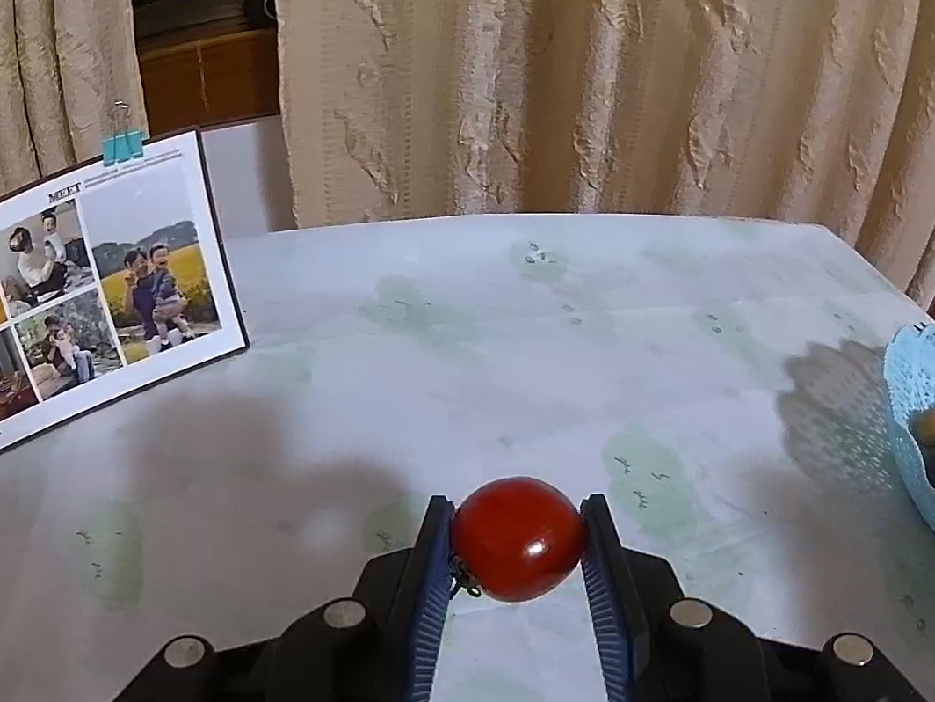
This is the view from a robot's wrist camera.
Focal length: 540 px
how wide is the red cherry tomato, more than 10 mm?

yes

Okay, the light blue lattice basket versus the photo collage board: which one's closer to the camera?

the photo collage board

